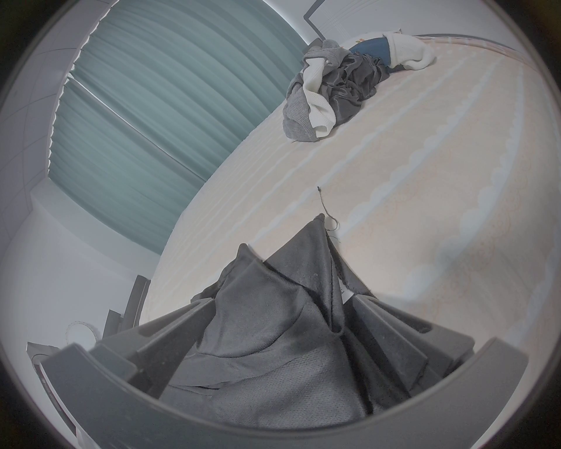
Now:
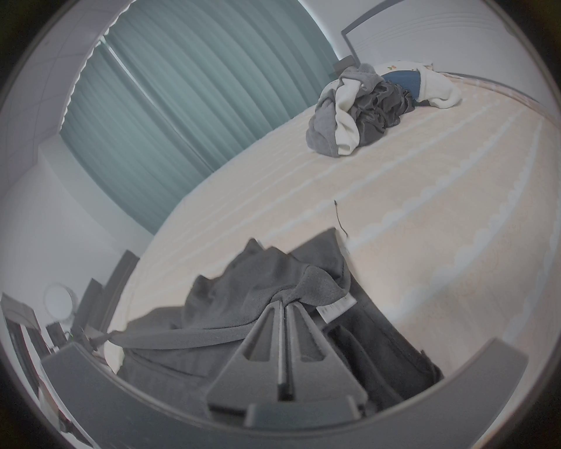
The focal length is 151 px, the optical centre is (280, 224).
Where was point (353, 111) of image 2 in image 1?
[324, 90]
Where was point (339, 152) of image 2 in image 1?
[317, 135]
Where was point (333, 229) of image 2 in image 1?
[321, 216]
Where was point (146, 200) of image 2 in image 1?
[147, 223]
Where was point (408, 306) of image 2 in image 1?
[412, 292]
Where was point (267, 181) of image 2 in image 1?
[253, 180]
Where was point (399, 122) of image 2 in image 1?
[375, 92]
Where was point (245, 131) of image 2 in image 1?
[230, 136]
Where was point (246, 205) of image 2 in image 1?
[236, 209]
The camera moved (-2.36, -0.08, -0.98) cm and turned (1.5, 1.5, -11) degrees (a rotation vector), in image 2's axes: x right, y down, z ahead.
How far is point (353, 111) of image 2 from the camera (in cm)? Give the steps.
In image 1: (324, 90)
Lens distortion: too large to triangulate
Depth by eye ~ 23.3 cm
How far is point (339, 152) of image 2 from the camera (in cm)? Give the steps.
In image 1: (317, 135)
Lens distortion: too large to triangulate
Depth by eye ~ 26.2 cm
